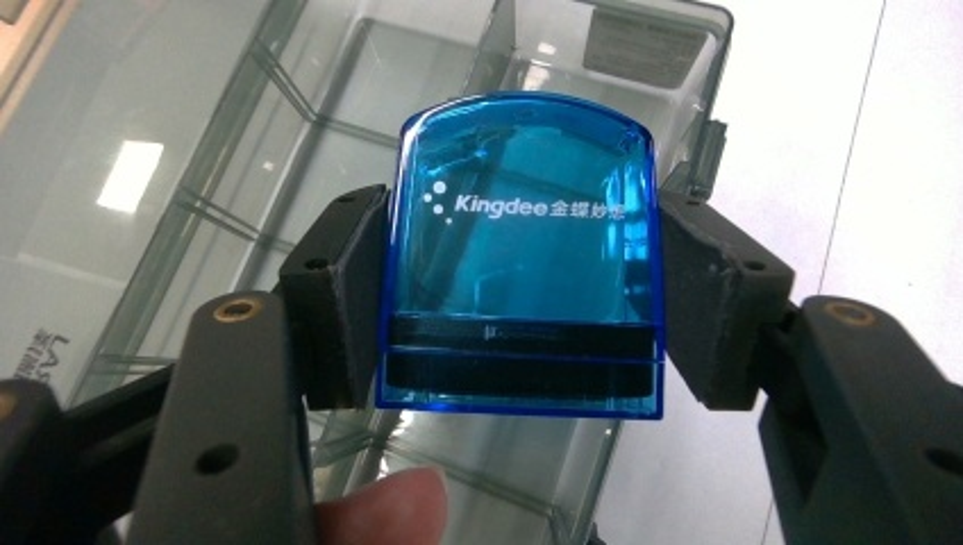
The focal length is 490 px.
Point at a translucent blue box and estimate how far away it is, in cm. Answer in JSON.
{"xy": [523, 321], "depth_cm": 9.0}
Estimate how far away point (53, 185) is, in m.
0.184
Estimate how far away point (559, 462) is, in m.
0.151
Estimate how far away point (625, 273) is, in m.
0.092
